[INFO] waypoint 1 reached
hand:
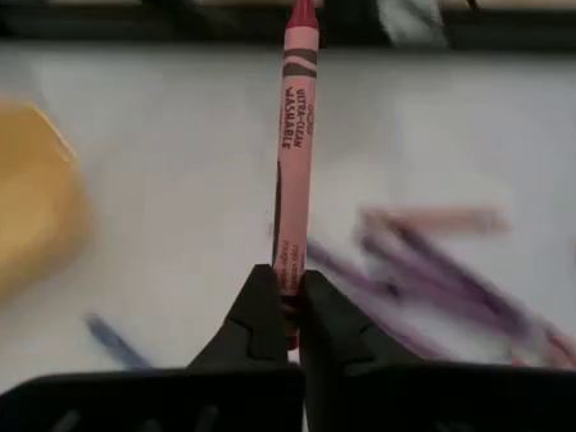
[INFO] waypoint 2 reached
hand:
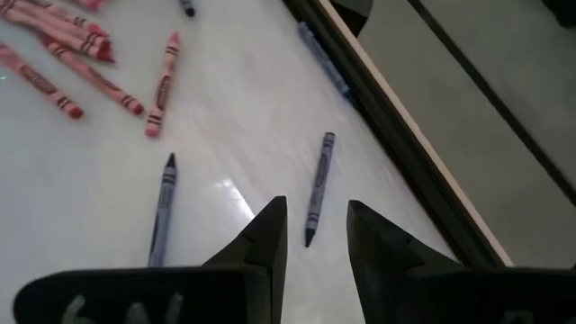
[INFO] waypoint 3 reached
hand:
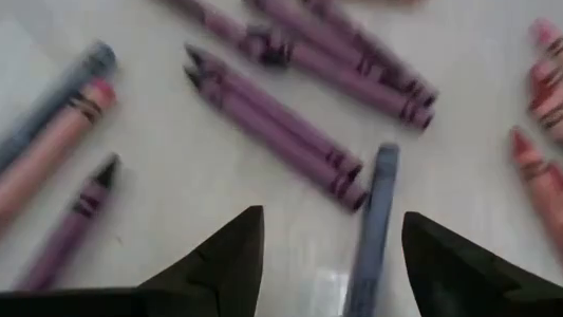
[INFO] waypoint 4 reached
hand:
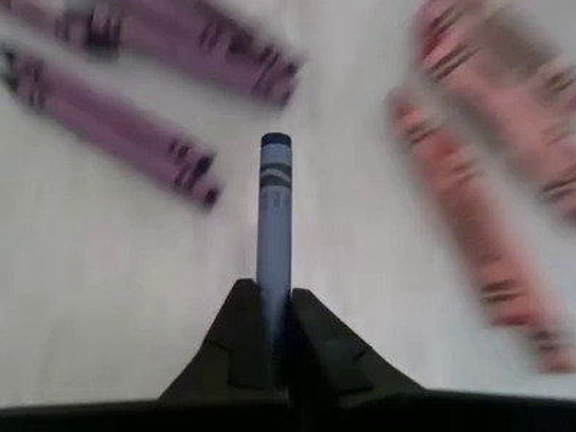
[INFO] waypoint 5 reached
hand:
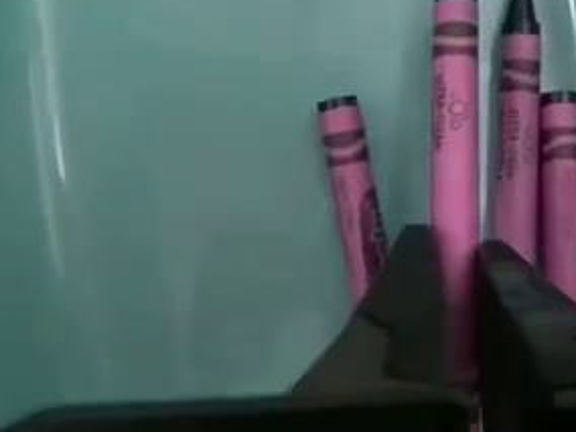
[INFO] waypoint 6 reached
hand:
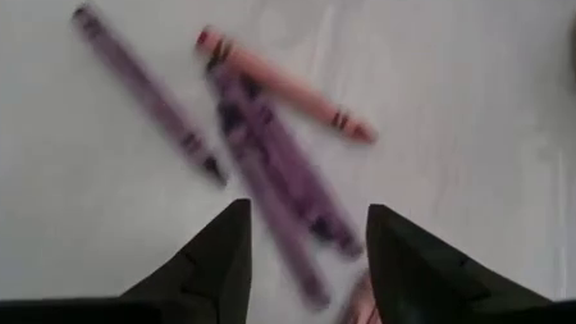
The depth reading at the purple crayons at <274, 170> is 17.6 centimetres.
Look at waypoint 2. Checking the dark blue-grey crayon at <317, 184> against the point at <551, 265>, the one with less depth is the dark blue-grey crayon at <317, 184>.
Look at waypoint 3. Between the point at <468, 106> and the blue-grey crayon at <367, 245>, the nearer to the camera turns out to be the blue-grey crayon at <367, 245>.
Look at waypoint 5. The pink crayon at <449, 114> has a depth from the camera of 10.5 centimetres.
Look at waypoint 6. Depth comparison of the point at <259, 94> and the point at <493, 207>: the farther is the point at <493, 207>.
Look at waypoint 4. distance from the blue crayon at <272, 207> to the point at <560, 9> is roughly 18.5 centimetres
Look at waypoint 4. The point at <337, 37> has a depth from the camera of 19.1 centimetres.
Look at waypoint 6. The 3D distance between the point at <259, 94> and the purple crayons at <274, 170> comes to 3.5 centimetres.
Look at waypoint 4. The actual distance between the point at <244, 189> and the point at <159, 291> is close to 4.5 centimetres.
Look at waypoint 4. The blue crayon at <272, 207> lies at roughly 10.9 centimetres from the camera.
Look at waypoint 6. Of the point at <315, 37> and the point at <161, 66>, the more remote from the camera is the point at <315, 37>.
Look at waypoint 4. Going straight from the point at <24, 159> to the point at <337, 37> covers 12.8 centimetres.
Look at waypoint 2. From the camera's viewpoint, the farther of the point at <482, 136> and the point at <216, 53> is the point at <482, 136>.
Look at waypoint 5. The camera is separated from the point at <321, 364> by 6.6 centimetres.
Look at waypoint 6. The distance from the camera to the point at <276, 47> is 19.6 centimetres.
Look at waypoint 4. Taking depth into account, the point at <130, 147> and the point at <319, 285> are 7.7 centimetres apart.
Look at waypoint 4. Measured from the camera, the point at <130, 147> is 15.0 centimetres away.
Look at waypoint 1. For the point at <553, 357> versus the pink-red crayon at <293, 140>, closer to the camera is the pink-red crayon at <293, 140>.
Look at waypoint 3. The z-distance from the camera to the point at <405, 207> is 13.0 centimetres.
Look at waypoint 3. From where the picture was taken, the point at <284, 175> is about 13.5 centimetres away.
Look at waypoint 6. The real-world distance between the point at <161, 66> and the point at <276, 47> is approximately 5.5 centimetres.
